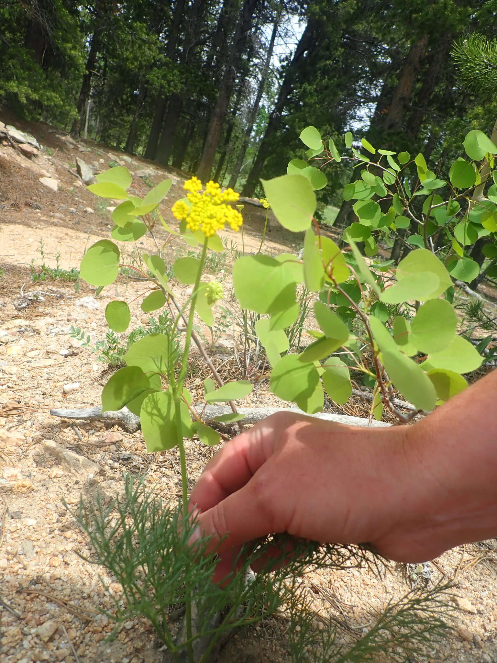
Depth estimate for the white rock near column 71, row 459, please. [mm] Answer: 423 mm
